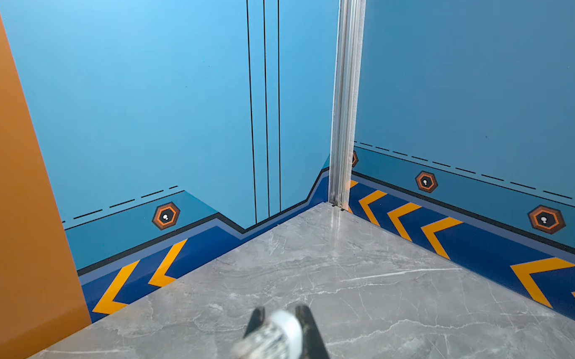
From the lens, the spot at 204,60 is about 45.0 cm away.
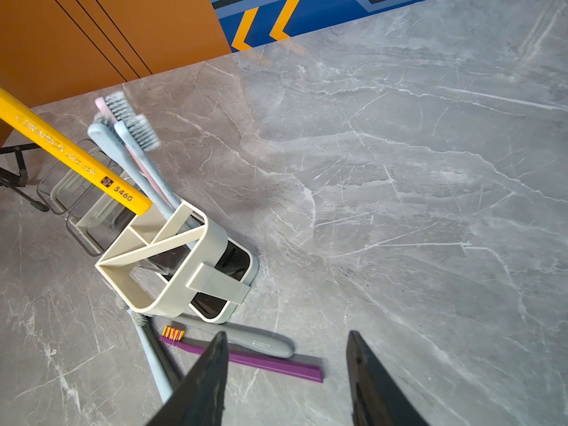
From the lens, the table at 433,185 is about 26.8 cm away.
